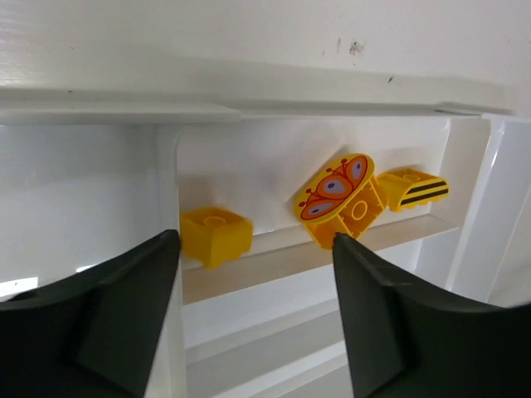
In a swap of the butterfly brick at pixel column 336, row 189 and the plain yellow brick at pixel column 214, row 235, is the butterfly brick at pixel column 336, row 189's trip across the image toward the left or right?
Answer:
left
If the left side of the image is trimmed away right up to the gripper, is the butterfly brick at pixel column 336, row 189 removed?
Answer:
no
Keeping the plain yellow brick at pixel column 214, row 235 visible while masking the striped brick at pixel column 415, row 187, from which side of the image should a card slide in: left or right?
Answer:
right
